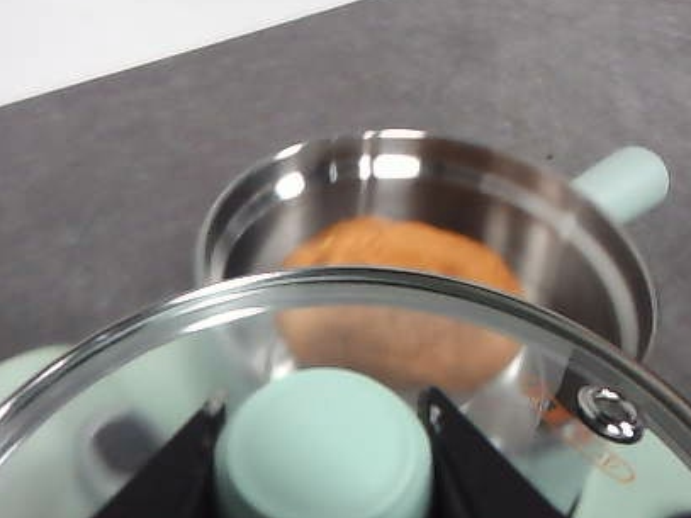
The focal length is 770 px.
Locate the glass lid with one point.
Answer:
(362,282)

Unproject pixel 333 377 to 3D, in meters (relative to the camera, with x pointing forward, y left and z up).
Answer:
(0.115, 0.002, -0.018)

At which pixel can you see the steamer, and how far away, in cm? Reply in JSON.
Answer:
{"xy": [430, 148], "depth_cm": 32.3}

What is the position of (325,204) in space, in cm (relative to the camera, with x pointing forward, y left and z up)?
(31.4, 0.8, 2.2)

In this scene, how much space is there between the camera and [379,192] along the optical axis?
1.060ft

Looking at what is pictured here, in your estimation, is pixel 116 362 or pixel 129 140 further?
pixel 129 140

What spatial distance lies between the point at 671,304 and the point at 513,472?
414 mm

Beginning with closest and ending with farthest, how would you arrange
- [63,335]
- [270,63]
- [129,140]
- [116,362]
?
[116,362] < [63,335] < [129,140] < [270,63]

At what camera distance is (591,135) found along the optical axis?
0.60 m

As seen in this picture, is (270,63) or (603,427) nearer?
(603,427)

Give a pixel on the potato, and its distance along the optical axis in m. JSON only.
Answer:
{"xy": [396, 245], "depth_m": 0.285}

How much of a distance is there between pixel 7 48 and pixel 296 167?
1.162 feet

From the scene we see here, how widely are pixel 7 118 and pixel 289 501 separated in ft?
1.75

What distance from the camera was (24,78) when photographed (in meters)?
0.57

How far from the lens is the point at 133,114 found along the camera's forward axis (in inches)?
22.57

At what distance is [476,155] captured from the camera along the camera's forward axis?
0.32m

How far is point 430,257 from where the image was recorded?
11.08 inches

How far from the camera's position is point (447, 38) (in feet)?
2.31

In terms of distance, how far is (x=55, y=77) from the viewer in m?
0.59

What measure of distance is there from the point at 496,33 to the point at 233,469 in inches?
26.84
